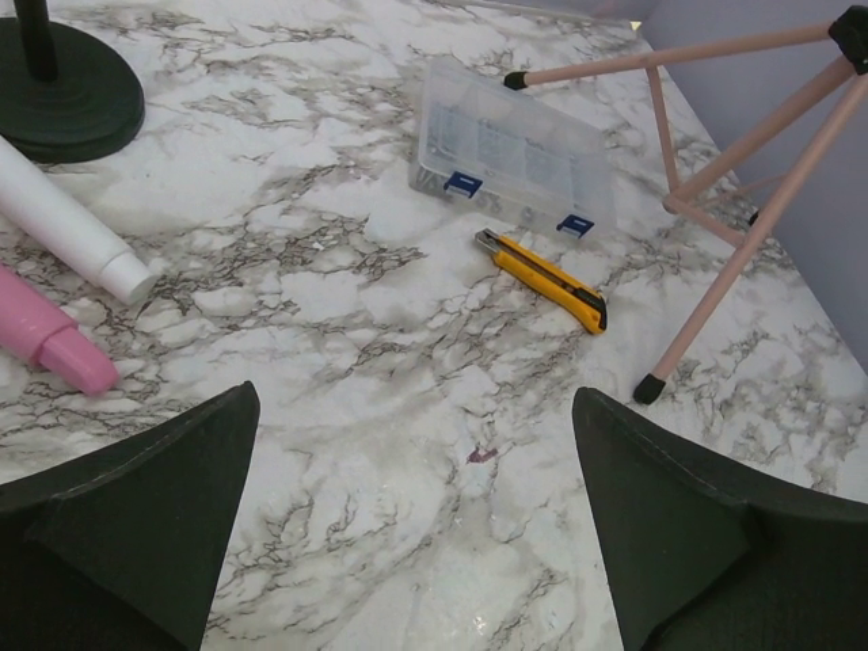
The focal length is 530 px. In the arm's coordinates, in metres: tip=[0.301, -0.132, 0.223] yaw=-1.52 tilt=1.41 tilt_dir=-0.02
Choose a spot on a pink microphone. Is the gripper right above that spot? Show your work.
Pink microphone: at (37, 331)
Spot straight below the gripper: (287, 524)
Offset right in the picture ≈ -0.146 m
Offset up in the picture ≈ 0.081 m
Picture right, in the arm's axes = (cos(yaw), sin(yaw)) = (cos(-1.52), sin(-1.52)) = (0.051, -0.999)
Picture up, in the arm's axes = (-sin(yaw), cos(yaw)) = (0.999, 0.051)
Move = offset right × picture right + offset up × picture up = -0.146 × (0.051, -0.999) + 0.081 × (0.999, 0.051) = (0.073, 0.150) m
Target = tip + move = (0.301, -0.132) + (0.073, 0.150) = (0.374, 0.018) m
Length of the move = √(0.073² + 0.150²) = 0.167 m
Lined up (within 0.02 m)? 0.167 ≥ 0.02, so no
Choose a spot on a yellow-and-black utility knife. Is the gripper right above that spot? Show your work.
Yellow-and-black utility knife: at (586, 304)
Spot straight below the gripper: (287, 524)
Offset right in the picture ≈ 0.237 m
Offset up in the picture ≈ 0.203 m
Picture right, in the arm's axes = (cos(yaw), sin(yaw)) = (cos(-1.52), sin(-1.52)) = (0.051, -0.999)
Picture up, in the arm's axes = (-sin(yaw), cos(yaw)) = (0.999, 0.051)
Move = offset right × picture right + offset up × picture up = 0.237 × (0.051, -0.999) + 0.203 × (0.999, 0.051) = (0.215, -0.226) m
Target = tip + move = (0.301, -0.132) + (0.215, -0.226) = (0.516, -0.358) m
Length of the move = √(0.215² + (-0.226)²) = 0.312 m
Lined up (within 0.02 m)? 0.312 ≥ 0.02, so no
